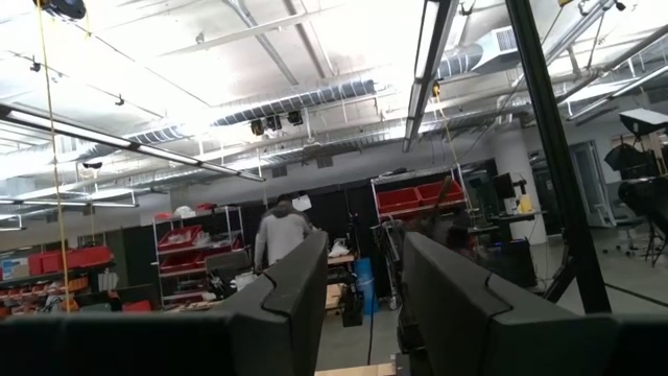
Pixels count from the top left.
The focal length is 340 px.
For this image, determine the depth of the point at (206, 229). Measure in meters.
Answer:
4.83 meters
Is the camera closer to the point at (231, 90) than to the point at (528, 158)? (Y/N)
Answer:
Y
From the camera's point of view, which is nearer: the point at (571, 109) or the point at (201, 30)?
Answer:
The point at (201, 30)
Given 6 meters, is the point at (176, 275) nearer the camera than that? (Y/N)
Answer:
Y
Straight-line distance, the point at (176, 275) to the point at (571, 109)? Measure in meters.
Answer:
6.07 meters
Tell me how far into the scene the point at (193, 236) sits, measured from the camera. Measure in meters.
Answer:
4.73 meters
